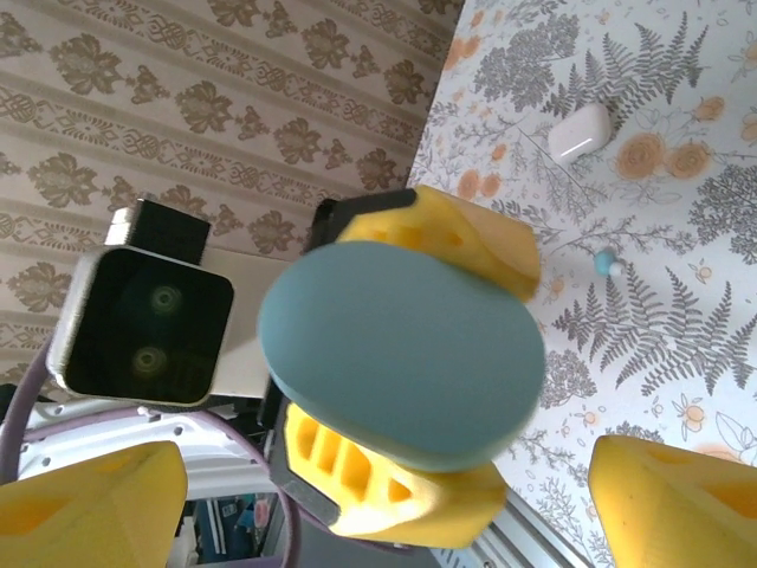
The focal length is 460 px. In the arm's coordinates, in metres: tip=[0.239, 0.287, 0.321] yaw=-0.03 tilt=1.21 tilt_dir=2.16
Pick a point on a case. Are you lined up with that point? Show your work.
Case: pixel (402, 356)
Where the gripper would land if it went straight down: (394, 459)
Gap right in the picture ≈ 0.018 m
Gap up in the picture ≈ 0.016 m
Picture right, in the arm's axes = (cos(yaw), sin(yaw)) = (cos(-0.03), sin(-0.03)) = (1.000, -0.030)
Picture up, in the arm's axes = (-sin(yaw), cos(yaw)) = (0.030, 1.000)
Move = gap right × picture right + gap up × picture up = 0.018 × (1.000, -0.030) + 0.016 × (0.030, 1.000) = (0.018, 0.015) m
Goal = tip + move = (0.239, 0.287) + (0.018, 0.015) = (0.257, 0.302) m
Distance to move = √(0.018² + 0.015²) = 0.023 m
Lined up (within 0.02 m)? 0.023 ≥ 0.02, so no
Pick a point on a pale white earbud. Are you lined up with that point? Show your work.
Pale white earbud: pixel (580, 131)
Where the gripper would land if it went straight down: (394, 459)
Gap right in the picture ≈ -0.090 m (measured parallel to the ground, though from here the point appears right of the landing spot)
Gap up in the picture ≈ 0.291 m
Picture right, in the arm's axes = (cos(yaw), sin(yaw)) = (cos(-0.03), sin(-0.03)) = (1.000, -0.030)
Picture up, in the arm's axes = (-sin(yaw), cos(yaw)) = (0.030, 1.000)
Move = gap right × picture right + gap up × picture up = -0.090 × (1.000, -0.030) + 0.291 × (0.030, 1.000) = (-0.081, 0.294) m
Goal = tip + move = (0.239, 0.287) + (-0.081, 0.294) = (0.158, 0.581) m
Distance to move = √((-0.081)² + 0.294²) = 0.305 m
Lined up (within 0.02 m)? 0.305 ≥ 0.02, so no
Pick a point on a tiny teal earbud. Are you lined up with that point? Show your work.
Tiny teal earbud: pixel (606, 262)
Where the gripper would land if it went straight down: (394, 459)
Gap right in the picture ≈ -0.105 m (measured parallel to the ground, though from here the point appears right of the landing spot)
Gap up in the picture ≈ 0.169 m
Picture right, in the arm's axes = (cos(yaw), sin(yaw)) = (cos(-0.03), sin(-0.03)) = (1.000, -0.030)
Picture up, in the arm's axes = (-sin(yaw), cos(yaw)) = (0.030, 1.000)
Move = gap right × picture right + gap up × picture up = -0.105 × (1.000, -0.030) + 0.169 × (0.030, 1.000) = (-0.100, 0.172) m
Goal = tip + move = (0.239, 0.287) + (-0.100, 0.172) = (0.139, 0.459) m
Distance to move = √((-0.100)² + 0.172²) = 0.199 m
Lined up (within 0.02 m)? 0.199 ≥ 0.02, so no
